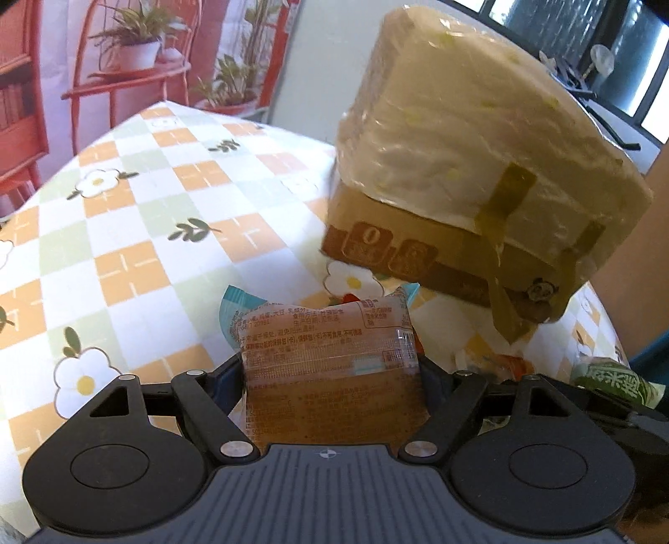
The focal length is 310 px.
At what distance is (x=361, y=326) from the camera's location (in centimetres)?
12.6

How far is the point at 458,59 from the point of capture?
14.3 centimetres

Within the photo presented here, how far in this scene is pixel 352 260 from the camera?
27.9 centimetres

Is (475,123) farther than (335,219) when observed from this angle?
No

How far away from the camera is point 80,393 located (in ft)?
0.467

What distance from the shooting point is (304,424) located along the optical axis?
11.5 centimetres

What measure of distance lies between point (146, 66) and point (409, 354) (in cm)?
102.7

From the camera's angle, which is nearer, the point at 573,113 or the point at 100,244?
the point at 573,113

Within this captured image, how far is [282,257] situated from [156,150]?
23.1cm

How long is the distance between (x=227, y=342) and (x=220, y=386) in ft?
0.336

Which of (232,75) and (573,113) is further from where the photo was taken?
(232,75)

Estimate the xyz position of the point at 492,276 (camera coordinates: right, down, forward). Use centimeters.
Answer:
(13.1, -0.5, 22.8)

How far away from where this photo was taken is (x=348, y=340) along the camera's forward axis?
0.407 ft

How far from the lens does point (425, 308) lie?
0.932ft

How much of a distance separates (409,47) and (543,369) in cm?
33.6

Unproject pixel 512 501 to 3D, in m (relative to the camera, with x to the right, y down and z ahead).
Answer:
(0.034, 0.040, 0.040)

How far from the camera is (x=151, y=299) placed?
0.203 m
